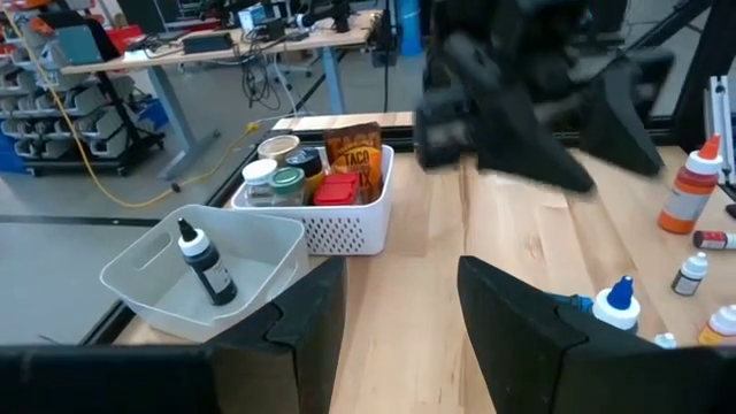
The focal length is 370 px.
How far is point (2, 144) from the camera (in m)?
2.812
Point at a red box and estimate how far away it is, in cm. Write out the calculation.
Location: (335, 189)
Edge pixels: (317, 188), (358, 188)
Size in pixels = 358 - 317 = 41 px
Physical size ≈ 5.0 cm
Depth = focal length × physical size / size in pixels = 370 × 5.0 / 41 = 45.1 cm
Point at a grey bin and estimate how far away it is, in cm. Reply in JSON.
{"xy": [151, 276], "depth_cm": 43.8}
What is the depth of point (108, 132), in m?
2.587
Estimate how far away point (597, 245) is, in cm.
44.0
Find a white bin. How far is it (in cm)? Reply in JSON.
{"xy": [334, 230], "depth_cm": 45.2}
